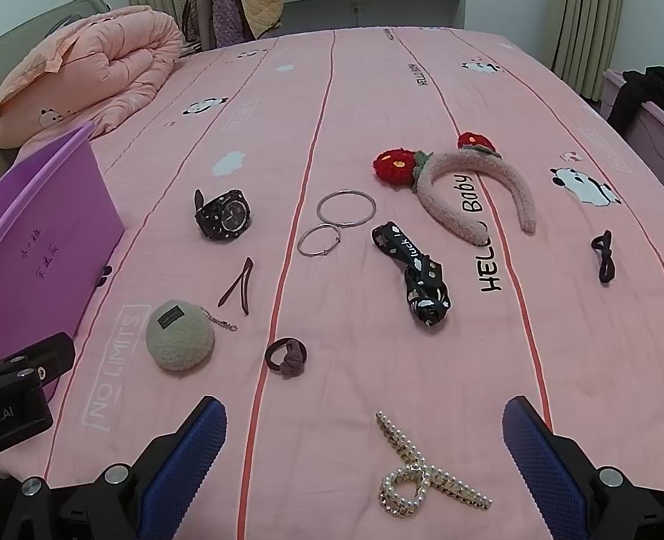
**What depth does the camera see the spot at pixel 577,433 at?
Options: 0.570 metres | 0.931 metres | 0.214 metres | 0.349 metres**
0.214 metres

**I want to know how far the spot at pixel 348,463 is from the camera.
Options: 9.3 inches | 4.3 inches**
9.3 inches

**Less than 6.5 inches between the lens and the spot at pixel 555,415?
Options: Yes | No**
No

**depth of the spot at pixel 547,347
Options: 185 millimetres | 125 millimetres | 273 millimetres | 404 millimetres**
273 millimetres

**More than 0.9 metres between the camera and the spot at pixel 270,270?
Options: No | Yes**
No

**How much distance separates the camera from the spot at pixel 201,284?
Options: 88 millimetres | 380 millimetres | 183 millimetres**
380 millimetres

